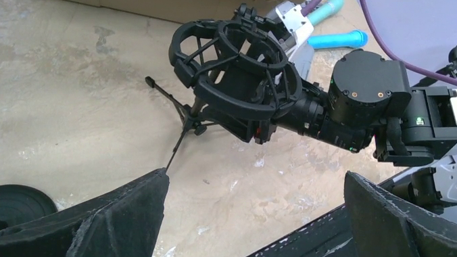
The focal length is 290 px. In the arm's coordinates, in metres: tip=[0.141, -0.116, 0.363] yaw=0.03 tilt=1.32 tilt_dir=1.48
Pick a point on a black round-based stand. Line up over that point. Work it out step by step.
Black round-based stand: pixel (15, 204)
Spot straight below the gripper: (165, 237)
Offset right in the picture ≈ -0.188 m
Offset up in the picture ≈ 0.030 m
Picture right, in the arm's axes = (cos(yaw), sin(yaw)) = (cos(0.03), sin(0.03)) = (1.000, 0.030)
Picture up, in the arm's axes = (-sin(yaw), cos(yaw)) = (-0.030, 1.000)
Move = offset right × picture right + offset up × picture up = -0.188 × (1.000, 0.030) + 0.030 × (-0.030, 1.000) = (-0.189, 0.024) m
Goal = tip + move = (0.141, -0.116) + (-0.189, 0.024) = (-0.048, -0.092) m
Distance to move = √((-0.189)² + 0.024²) = 0.191 m
Already lined up (within 0.02 m)? 0.191 ≥ 0.02, so no
